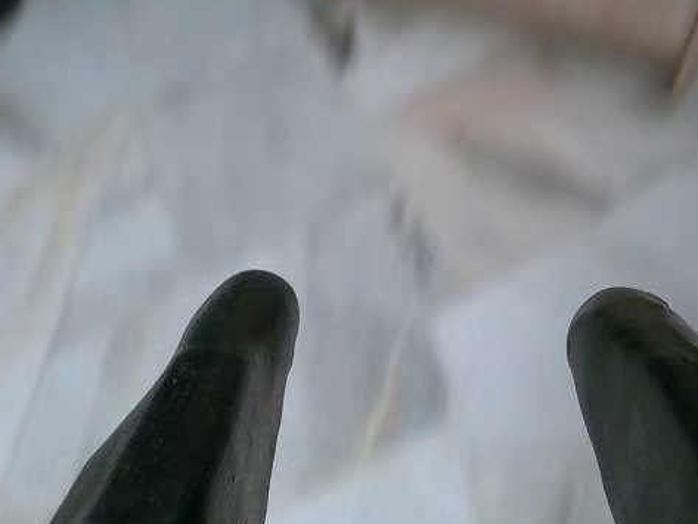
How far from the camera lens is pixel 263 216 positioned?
86.5 centimetres

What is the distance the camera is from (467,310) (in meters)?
0.74

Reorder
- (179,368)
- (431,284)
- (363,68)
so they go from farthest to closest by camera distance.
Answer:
(363,68) > (431,284) > (179,368)

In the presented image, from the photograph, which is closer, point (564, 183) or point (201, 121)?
point (564, 183)

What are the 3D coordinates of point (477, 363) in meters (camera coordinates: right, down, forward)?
(0.153, 0.122, 0.704)

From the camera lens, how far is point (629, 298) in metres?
0.09

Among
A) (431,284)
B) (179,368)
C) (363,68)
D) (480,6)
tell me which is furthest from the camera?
(363,68)

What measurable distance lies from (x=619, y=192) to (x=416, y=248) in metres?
0.28

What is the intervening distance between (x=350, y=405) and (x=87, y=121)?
0.66 m

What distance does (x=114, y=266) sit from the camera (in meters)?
0.89

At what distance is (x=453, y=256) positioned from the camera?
77.9 centimetres

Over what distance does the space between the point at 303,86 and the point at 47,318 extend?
0.51 metres

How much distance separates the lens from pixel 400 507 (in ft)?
2.13

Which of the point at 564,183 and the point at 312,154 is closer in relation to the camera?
the point at 564,183

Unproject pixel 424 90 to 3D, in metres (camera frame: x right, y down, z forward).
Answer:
(0.112, -0.252, 0.894)

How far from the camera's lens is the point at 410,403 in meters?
0.70

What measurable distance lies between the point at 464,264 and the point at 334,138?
0.915 feet

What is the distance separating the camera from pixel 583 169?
801mm

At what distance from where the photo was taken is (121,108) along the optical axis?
3.339 ft

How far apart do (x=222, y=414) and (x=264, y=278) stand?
0.04 m

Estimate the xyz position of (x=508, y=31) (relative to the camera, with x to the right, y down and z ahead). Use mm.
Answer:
(241, -347, 907)

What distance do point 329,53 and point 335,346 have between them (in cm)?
47.9

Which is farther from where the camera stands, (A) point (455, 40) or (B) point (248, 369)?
(A) point (455, 40)
